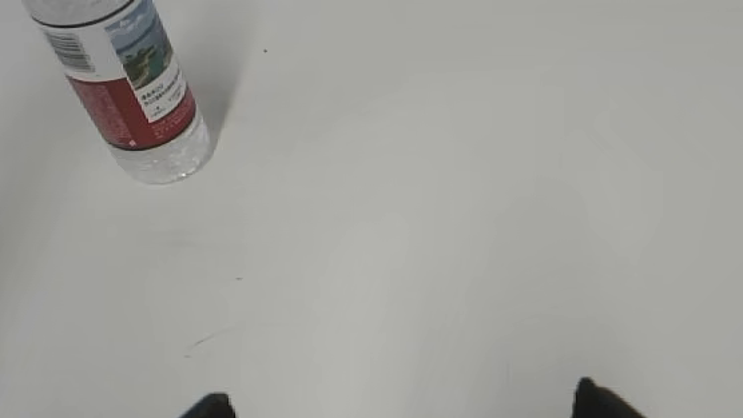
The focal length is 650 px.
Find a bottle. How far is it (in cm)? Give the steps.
Location: (110, 46)
Edge pixels: (81, 102), (171, 49)
Span in the image = sqrt((171 - 81)^2 + (102 - 49)^2) = 104 px
True span ≈ 6.1 cm
Depth = focal length * true span / span in the image = 650 * 6.1 / 104 = 38.1 cm
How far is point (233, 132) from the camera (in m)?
0.479
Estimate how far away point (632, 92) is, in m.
0.479
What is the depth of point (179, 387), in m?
0.366
